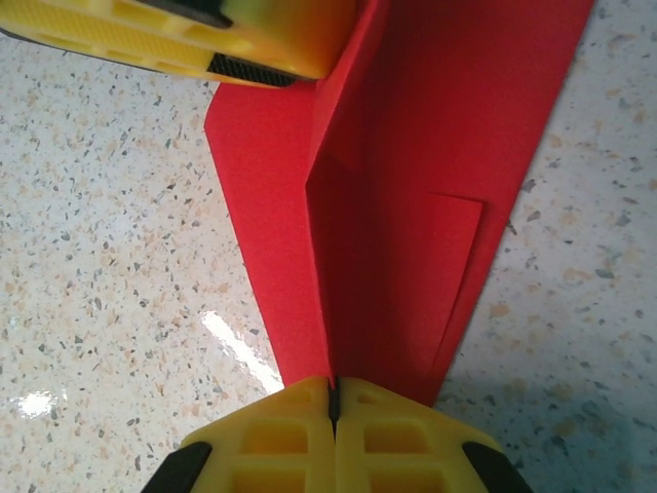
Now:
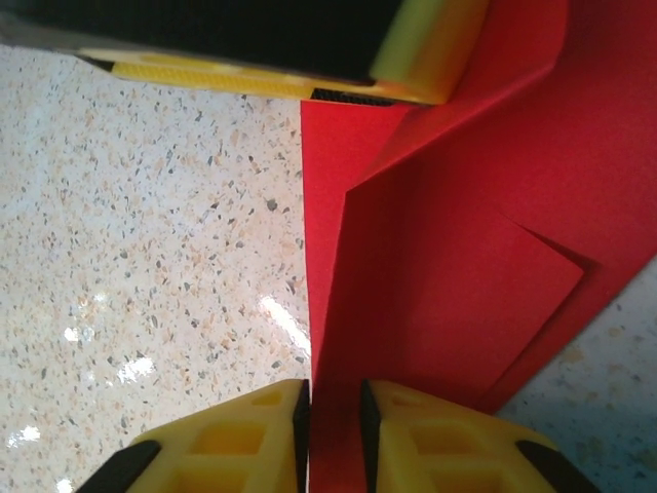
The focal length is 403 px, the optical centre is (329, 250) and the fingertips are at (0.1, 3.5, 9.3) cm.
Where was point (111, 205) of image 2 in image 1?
[53, 187]
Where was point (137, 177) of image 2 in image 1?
[85, 158]
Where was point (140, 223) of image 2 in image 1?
[86, 204]
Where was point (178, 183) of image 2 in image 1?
[132, 164]
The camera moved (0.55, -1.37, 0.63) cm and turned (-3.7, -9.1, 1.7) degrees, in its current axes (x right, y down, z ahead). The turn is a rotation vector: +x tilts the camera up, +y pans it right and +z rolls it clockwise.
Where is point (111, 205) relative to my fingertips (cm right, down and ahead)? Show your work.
In image 1: (53, 187)
Lens distortion: small
Corrected for the turn = (53, 187) rotated by (3.7, 9.1, -1.7) degrees = (134, 174)
Shift in y = 174 - 205 = -31 px
Pixels from centre = 174 - 250 = -76 px
Depth = (focal length * move down - pixels from centre * move ahead) / shift = (403 * (-1.37) - (-76) * 0.63) / (-31) = (-552.11 - (-47.88)) / (-31) = -504.23 / (-31) = 16.3 cm
Right of the camera = (x - centre x) * depth / focal length = (111 - 329) * 16.3 / 403 = -8.8 cm
Down from the camera = (y - centre y) * depth / focal length = (205 - 250) * 16.3 / 403 = -1.8 cm
From the fingertips = (right, down, depth) - fingertips = (-8.8, -1.8, 16.3) - (0.1, 3.5, 9.3) = (-8.9, -5.3, 7.0) cm
Between the fingers? no
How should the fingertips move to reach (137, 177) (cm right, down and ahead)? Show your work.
In image 1: (85, 158)
Lens distortion: small
Corrected for the turn = (85, 158) rotated by (3.7, 9.1, -1.7) degrees = (160, 144)
Shift in y = 144 - 177 = -33 px
Pixels from centre = 144 - 250 = -106 px
Depth = (focal length * move down - pixels from centre * move ahead) / shift = (403 * (-1.37) - (-106) * 0.63) / (-33) = (-552.11 - (-66.78)) / (-33) = -485.33 / (-33) = 14.7 cm
Right of the camera = (x - centre x) * depth / focal length = (137 - 329) * 14.7 / 403 = -7.0 cm
Down from the camera = (y - centre y) * depth / focal length = (177 - 250) * 14.7 / 403 = -2.7 cm
From the fingertips = (right, down, depth) - fingertips = (-7.0, -2.7, 14.7) - (0.1, 3.5, 9.3) = (-7.1, -6.2, 5.4) cm
Between the fingers? no
